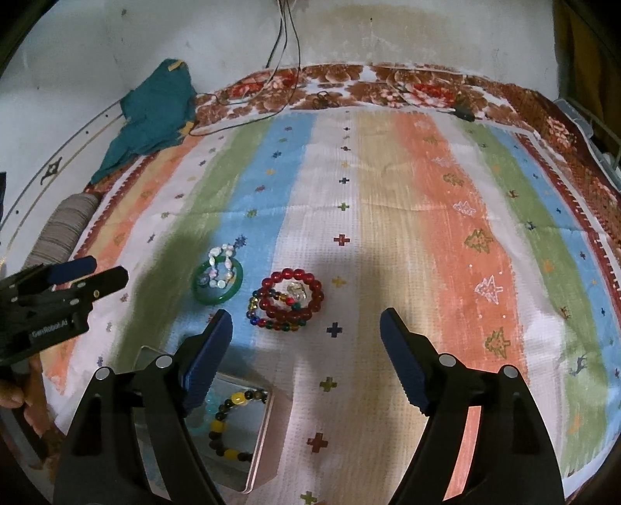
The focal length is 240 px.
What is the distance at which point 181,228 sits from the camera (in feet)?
1.21

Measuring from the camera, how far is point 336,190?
35.6 centimetres

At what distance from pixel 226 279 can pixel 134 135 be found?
79.3 cm

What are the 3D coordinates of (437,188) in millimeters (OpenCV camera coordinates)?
(201, -103, 329)

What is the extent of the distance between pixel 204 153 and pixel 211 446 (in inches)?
23.75

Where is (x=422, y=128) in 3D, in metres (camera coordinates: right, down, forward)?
(0.262, -0.293, 0.459)

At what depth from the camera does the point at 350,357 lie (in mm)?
212

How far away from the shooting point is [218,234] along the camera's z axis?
0.35m

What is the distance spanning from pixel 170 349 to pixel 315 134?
49.4 cm

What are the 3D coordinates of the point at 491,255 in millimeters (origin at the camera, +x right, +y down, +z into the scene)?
(240, 2, 248)

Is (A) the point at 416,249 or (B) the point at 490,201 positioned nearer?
(A) the point at 416,249

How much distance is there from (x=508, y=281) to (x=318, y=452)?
287 millimetres

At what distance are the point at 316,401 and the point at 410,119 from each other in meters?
0.61

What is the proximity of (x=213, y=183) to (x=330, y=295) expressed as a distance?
1.087ft

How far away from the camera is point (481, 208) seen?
296 mm

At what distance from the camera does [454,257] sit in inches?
10.15

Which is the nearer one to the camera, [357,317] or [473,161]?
[357,317]

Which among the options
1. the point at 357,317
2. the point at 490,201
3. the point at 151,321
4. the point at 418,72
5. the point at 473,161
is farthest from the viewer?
the point at 418,72

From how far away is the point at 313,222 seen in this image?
1.060 ft

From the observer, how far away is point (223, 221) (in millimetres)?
361

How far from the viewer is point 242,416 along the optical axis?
18.6cm

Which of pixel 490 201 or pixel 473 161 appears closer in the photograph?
pixel 490 201

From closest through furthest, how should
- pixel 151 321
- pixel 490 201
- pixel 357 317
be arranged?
1. pixel 357 317
2. pixel 151 321
3. pixel 490 201
